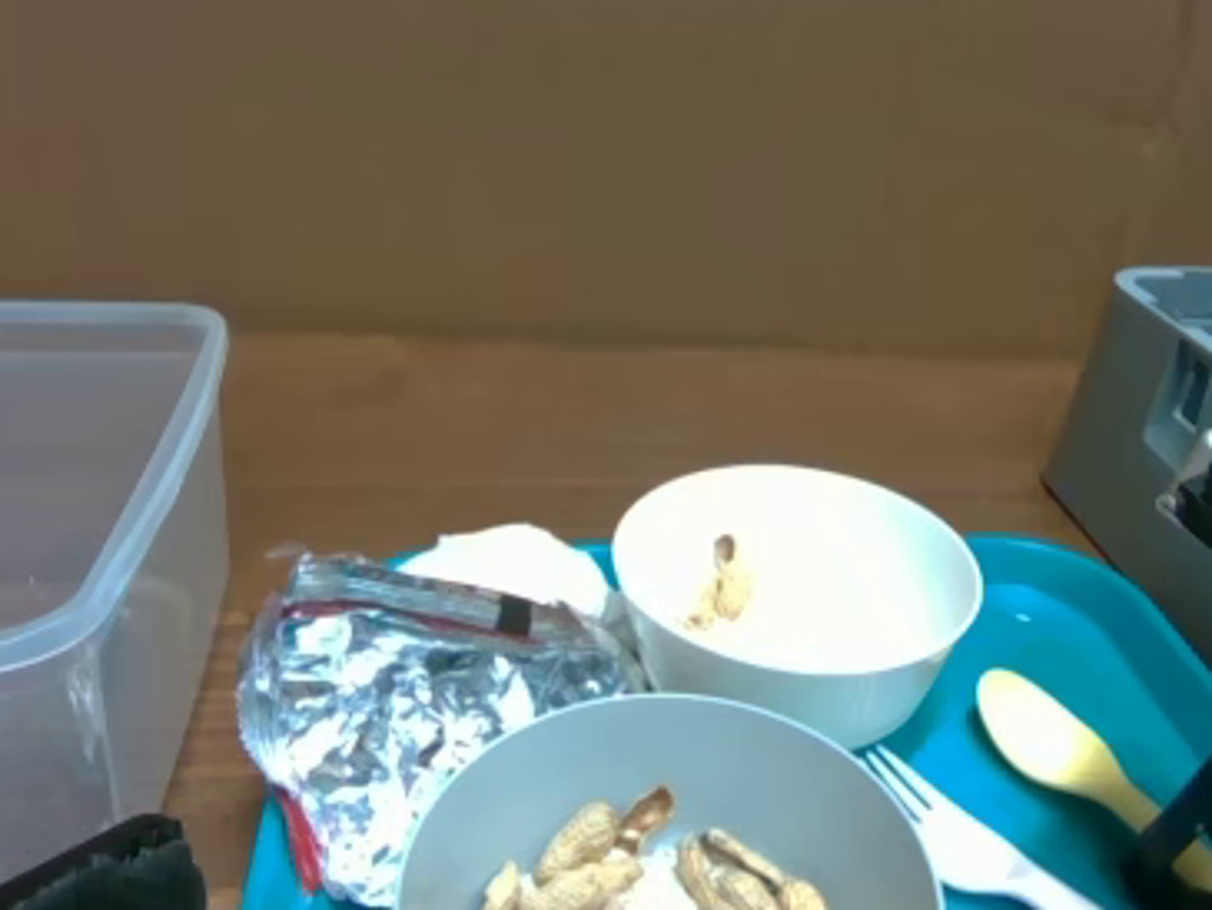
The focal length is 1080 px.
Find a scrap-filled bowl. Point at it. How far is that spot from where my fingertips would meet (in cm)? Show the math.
Where the fingertips would meet: at (705, 877), depth ≈ 9.5 cm
Scrap-filled bowl: at (762, 778), depth ≈ 28.5 cm
Ahead = object depth - fingertip depth = 28.5 - 9.5 = 19.0 cm
Right of the fingertips ≈ 1.3 cm
Down from the fingertips ≈ 4.1 cm
Straight-line distance = sqrt(ahead^2 + right^2 + down^2) = sqrt(19.0^2 + 1.3^2 + 4.1^2) = 19.5 cm
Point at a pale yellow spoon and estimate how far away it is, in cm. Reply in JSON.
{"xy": [1040, 738], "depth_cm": 34.0}
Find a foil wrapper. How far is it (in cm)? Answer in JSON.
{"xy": [400, 669], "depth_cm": 29.0}
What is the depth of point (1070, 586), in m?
0.424
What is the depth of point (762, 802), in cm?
28.5
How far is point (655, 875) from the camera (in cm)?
28.1
